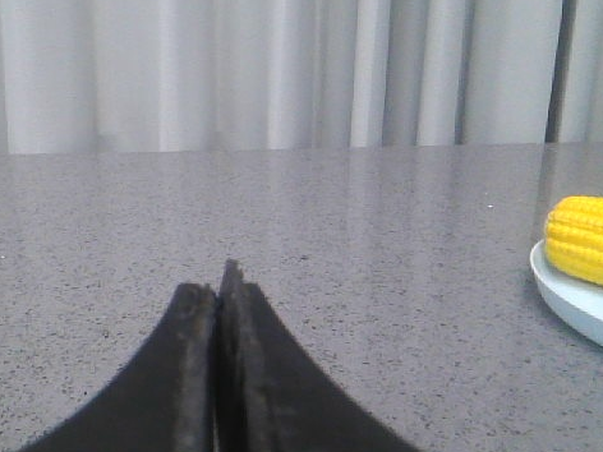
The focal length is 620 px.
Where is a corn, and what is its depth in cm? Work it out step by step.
Position in the image: (587, 226)
Edge pixels: (587, 197), (587, 280)
Size in the image = 280 − 197 = 83 px
Actual size ≈ 5.0 cm
Distance = focal length × actual size ÷ size in the image = 620 × 5.0 ÷ 83 = 37.3 cm
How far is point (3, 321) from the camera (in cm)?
35.8
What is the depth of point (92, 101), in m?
0.763
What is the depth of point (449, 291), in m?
0.387
